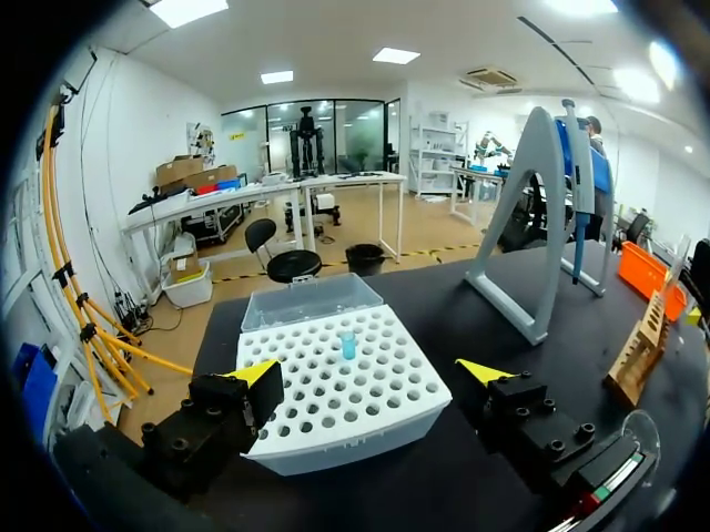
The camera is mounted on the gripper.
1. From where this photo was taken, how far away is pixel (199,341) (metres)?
1.167 metres.
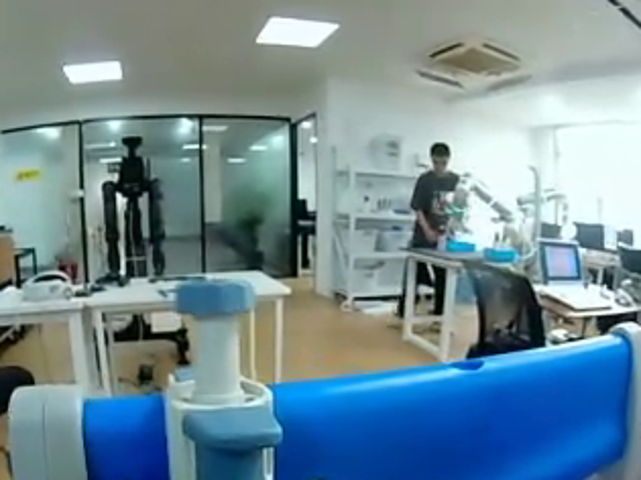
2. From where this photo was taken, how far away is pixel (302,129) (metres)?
5.826 metres.
